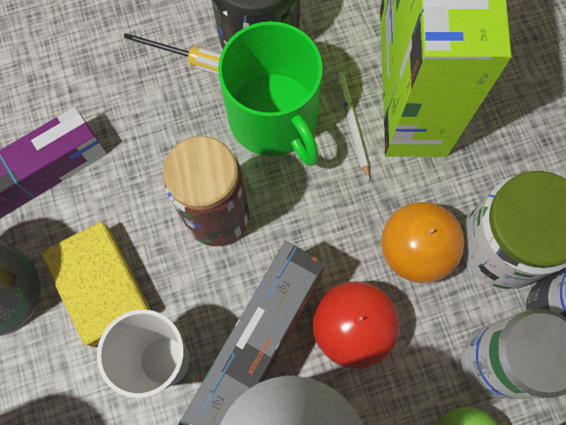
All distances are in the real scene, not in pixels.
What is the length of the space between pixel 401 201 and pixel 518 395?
0.217 meters

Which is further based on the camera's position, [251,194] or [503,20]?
[251,194]

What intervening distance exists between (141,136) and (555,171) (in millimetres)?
417

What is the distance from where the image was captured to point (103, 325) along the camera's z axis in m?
0.592

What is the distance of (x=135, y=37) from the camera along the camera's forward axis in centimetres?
69.2

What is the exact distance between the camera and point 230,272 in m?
0.639

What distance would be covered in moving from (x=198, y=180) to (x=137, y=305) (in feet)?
0.488

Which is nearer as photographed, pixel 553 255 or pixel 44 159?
pixel 553 255

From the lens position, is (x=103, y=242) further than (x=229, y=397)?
Yes

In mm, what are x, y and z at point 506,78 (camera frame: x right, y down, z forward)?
(232, -139, 693)

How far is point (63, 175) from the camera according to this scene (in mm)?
655

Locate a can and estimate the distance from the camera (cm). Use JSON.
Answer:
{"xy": [518, 356], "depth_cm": 49.7}

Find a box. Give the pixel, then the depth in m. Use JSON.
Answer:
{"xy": [438, 69], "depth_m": 0.493}

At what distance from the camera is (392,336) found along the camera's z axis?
0.565m

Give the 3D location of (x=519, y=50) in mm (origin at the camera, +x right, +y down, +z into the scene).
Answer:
(249, -171, 701)

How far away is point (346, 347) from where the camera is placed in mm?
557

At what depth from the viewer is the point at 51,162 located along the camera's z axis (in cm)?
62.1

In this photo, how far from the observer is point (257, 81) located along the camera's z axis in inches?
27.13

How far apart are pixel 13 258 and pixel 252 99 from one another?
27.6 cm
